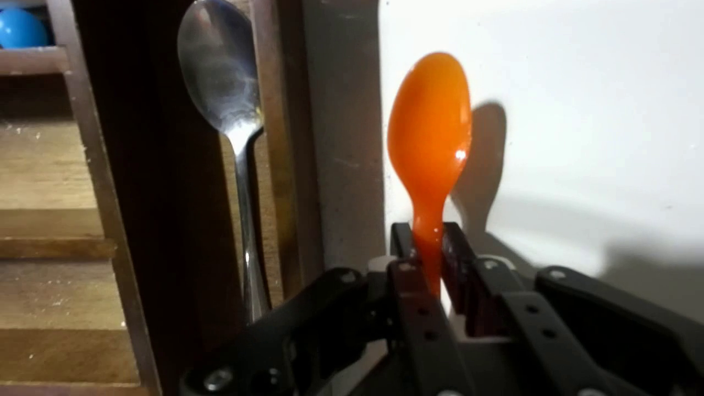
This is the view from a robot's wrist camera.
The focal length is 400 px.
Q: How far does the held spoon at [430, 126] lie from the point of view of this shot? Use a full sentence.
A: The picture puts the held spoon at [430, 126] at a depth of 150 mm.
Q: Of the two, the rack at [286, 137] and point [304, 88], which one is farther back? Use a full sentence.
A: Of the rack at [286, 137] and point [304, 88], the more distant from the viewpoint is point [304, 88].
Q: At what distance from the camera does point [522, 195] appear? Tell me briefly.
A: From the lens, point [522, 195] is about 197 mm away.
Q: Please tell me the depth of the desk at [582, 126] as seen from the camera. Use a full sentence.
A: The picture puts the desk at [582, 126] at a depth of 186 mm.
Q: Tell me the distance from the camera to point [532, 52]. Tell me briefly.
A: The camera is separated from point [532, 52] by 178 mm.
Q: From the rack at [286, 137], how far is the held spoon at [430, 126]? Use a full sentence.
A: In the real scene, the rack at [286, 137] and the held spoon at [430, 126] are separated by 53 mm, point to point.
Q: please estimate depth for point [527, 78]
Tell me briefly.
A: From the lens, point [527, 78] is about 181 mm away.
Q: the depth at point [328, 125]? Use a full sentence.
A: Relative to the camera, point [328, 125] sits at a depth of 193 mm.
